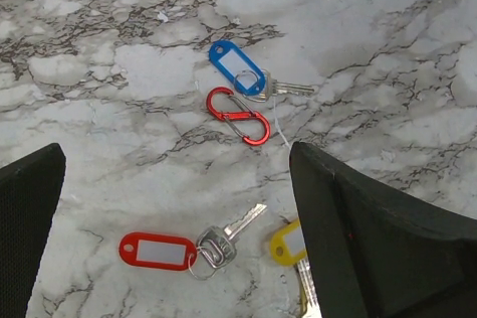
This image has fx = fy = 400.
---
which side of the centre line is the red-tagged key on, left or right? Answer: left
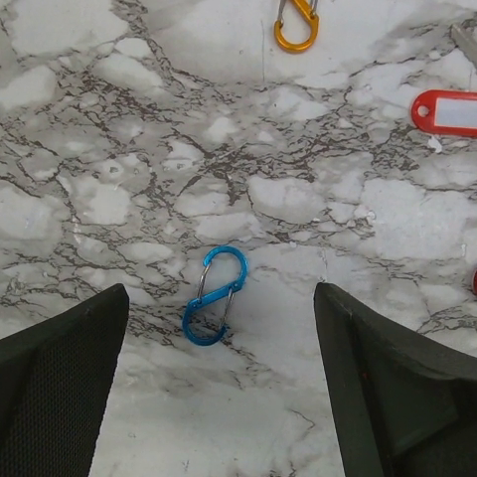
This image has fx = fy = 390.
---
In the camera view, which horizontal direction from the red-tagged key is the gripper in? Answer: left
